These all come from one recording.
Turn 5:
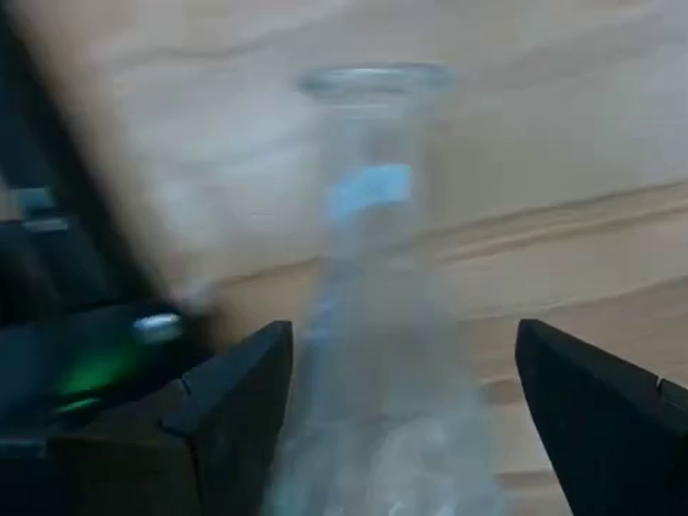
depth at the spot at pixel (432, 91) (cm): 12.3
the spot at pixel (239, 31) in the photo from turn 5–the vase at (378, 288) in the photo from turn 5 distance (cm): 8.6
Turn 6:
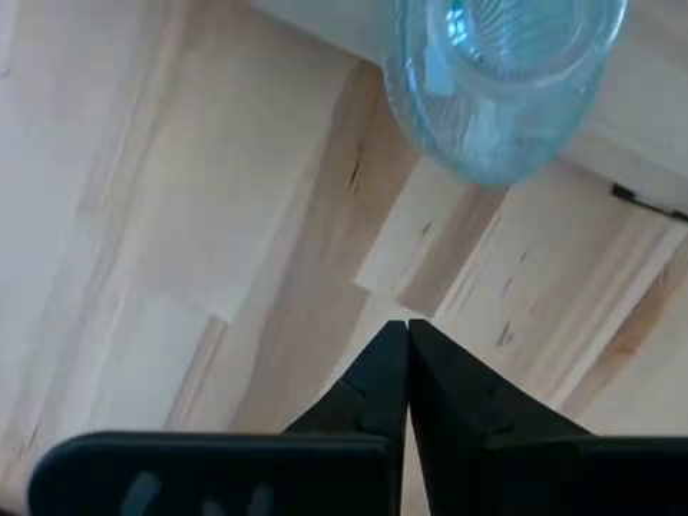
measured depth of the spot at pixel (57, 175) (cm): 22.1
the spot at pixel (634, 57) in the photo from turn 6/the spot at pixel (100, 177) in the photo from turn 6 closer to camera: spot at pixel (634, 57) in the photo from turn 6
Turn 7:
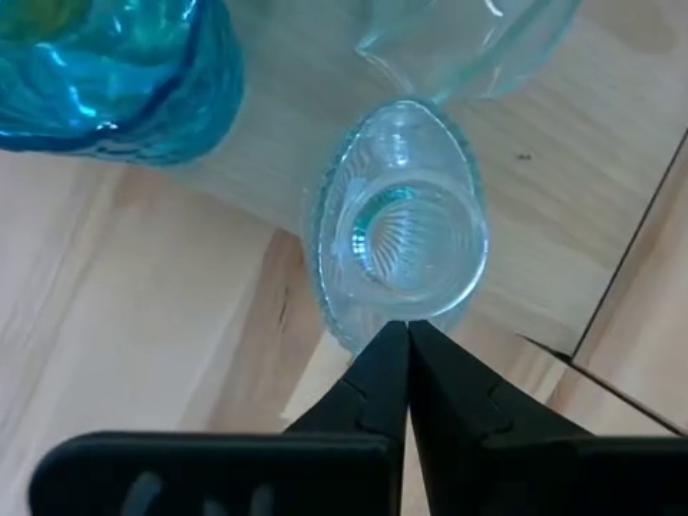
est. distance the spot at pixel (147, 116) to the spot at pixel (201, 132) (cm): 5.2
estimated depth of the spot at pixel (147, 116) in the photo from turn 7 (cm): 9.3
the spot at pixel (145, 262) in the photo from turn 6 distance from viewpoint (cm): 23.2
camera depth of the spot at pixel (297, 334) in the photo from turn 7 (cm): 23.1
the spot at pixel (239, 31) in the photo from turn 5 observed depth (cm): 12.8
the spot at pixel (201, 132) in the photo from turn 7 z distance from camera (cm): 14.3
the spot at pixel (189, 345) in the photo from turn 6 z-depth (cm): 24.5
